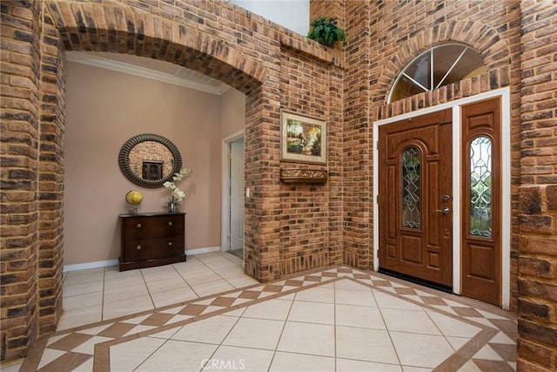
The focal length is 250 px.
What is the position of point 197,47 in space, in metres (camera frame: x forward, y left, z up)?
(2.57, 0.84, 1.44)

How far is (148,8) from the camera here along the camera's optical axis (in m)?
2.37

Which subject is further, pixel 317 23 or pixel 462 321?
pixel 317 23

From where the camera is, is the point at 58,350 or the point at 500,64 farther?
the point at 500,64

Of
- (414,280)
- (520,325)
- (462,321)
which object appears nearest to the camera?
(520,325)

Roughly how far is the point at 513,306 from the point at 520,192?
1.63m

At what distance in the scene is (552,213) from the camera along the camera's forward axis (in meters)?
1.26

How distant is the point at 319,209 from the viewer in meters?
3.61

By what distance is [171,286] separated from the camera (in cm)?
303

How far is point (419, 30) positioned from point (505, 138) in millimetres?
1644

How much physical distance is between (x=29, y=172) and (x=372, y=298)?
318cm

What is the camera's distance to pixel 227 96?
4793 mm

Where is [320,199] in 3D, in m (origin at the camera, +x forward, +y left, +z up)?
(3.61, -0.62, -0.19)

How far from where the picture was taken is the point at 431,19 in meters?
2.89

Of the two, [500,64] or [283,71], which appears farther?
[283,71]

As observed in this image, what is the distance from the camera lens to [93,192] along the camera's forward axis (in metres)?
3.89

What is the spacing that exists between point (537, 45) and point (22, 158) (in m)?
4.07

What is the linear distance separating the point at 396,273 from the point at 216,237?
326 cm

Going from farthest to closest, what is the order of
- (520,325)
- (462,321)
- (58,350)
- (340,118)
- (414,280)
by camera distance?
(340,118) → (414,280) → (462,321) → (58,350) → (520,325)

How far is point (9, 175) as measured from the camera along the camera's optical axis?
168cm

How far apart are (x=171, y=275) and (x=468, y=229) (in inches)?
145

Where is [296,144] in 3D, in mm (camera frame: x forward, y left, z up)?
(3326, -240, 563)

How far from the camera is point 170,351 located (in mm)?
1758
